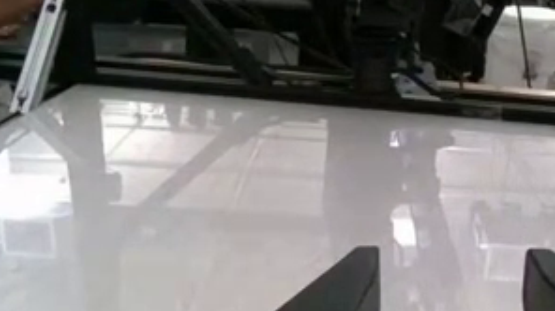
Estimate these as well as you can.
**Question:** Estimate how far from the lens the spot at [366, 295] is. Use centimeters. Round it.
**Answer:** 8 cm.

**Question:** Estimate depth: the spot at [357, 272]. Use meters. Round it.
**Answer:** 0.09 m.

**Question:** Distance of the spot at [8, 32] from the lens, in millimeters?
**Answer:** 902 mm.

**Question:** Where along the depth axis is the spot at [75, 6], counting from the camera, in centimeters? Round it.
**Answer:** 78 cm.

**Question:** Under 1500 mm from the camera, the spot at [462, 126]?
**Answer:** Yes.

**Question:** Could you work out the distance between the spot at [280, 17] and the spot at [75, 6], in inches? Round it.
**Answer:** 18 in.

